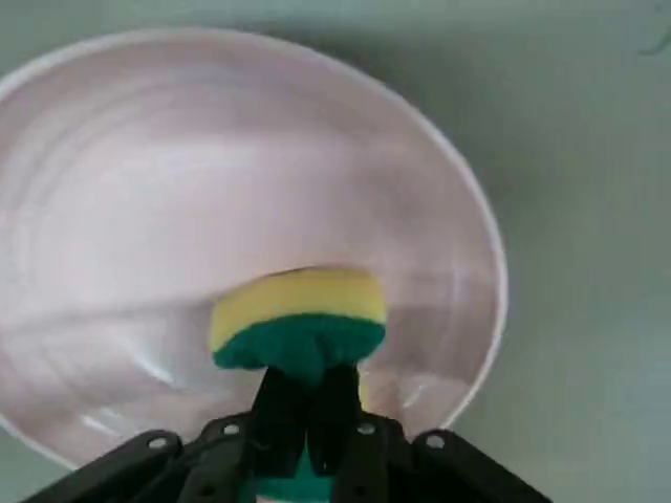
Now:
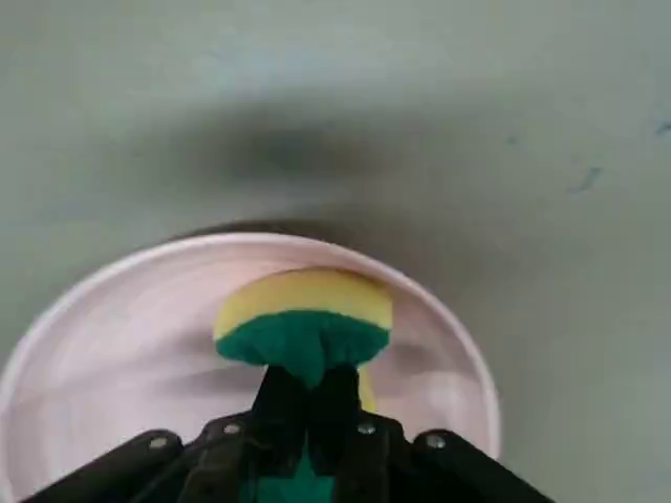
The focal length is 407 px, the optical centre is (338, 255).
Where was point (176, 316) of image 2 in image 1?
[144, 154]
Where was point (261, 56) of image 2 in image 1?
out of view
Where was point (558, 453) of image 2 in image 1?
[552, 368]
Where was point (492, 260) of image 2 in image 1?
[527, 132]
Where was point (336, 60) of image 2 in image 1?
out of view
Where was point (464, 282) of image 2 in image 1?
[490, 156]
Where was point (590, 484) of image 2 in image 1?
[577, 404]
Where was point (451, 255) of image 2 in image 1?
[480, 118]
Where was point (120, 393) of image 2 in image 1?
[74, 242]
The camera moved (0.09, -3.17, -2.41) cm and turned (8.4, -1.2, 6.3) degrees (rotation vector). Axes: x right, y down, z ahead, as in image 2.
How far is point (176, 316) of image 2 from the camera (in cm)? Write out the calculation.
Same point in image 1: (144, 154)
Lens distortion: small
Corrected for the turn = (144, 154) rotated by (-8.4, 1.2, -6.3) degrees = (152, 237)
Disparity in y = 237 − 316 = -79 px
Pixels from centre = 237 − 255 = -18 px
Depth = (focal length × move down − pixels from centre × move ahead) / disparity = (407 × (-3.17) − (-18) × (-2.41)) / (-79) = (-1290.19 − 43.38) / (-79) = -1333.57 / (-79) = 16.9 cm
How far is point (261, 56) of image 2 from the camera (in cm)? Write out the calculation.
Same point in image 1: out of view, so can't triangulate
Estimated depth ≈ 13.8 cm
